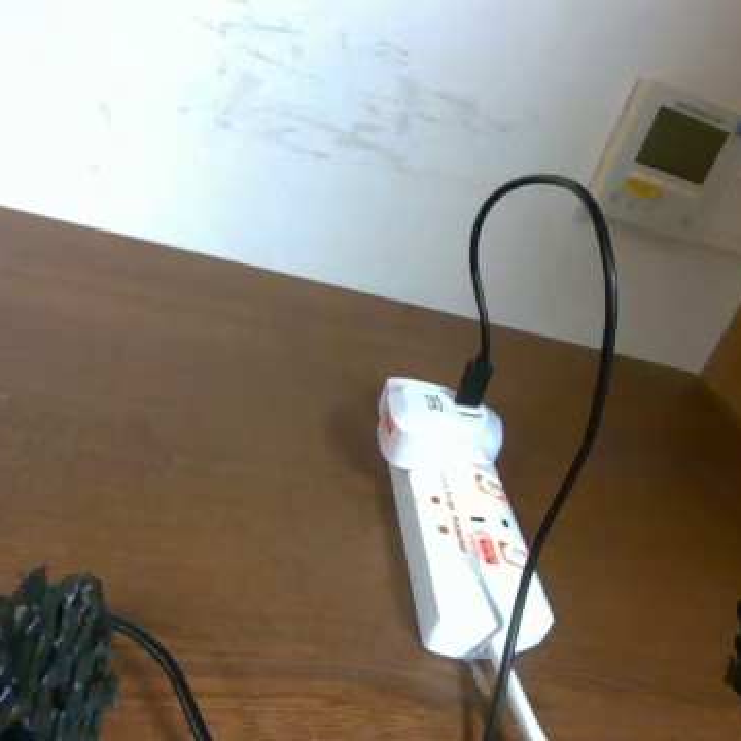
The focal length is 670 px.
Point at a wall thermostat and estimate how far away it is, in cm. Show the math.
Pixel: (667, 178)
Endpoints: (670, 237), (718, 108)
Apparent span = √((718 − 670)² + (237 − 108)²) = 138 px
Actual span ≈ 12.7 cm
Depth = focal length × actual span / apparent span = 670 × 12.7 / 138 = 61.7 cm
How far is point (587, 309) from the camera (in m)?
0.722
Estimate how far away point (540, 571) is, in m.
0.390
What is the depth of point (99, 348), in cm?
42.4
